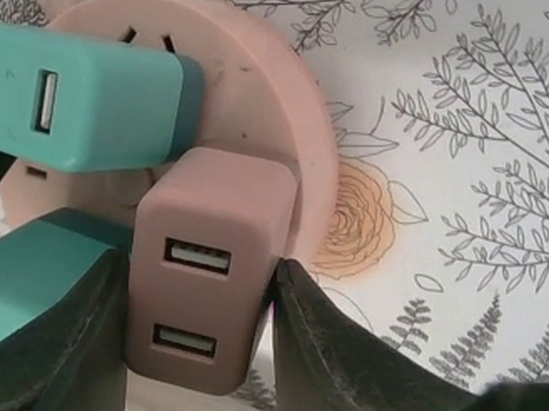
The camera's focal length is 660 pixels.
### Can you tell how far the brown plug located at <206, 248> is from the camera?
12.3 centimetres

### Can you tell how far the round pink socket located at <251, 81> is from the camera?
16.1 centimetres

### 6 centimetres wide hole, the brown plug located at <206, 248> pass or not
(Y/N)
Y

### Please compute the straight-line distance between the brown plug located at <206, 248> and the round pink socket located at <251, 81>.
5.4 centimetres

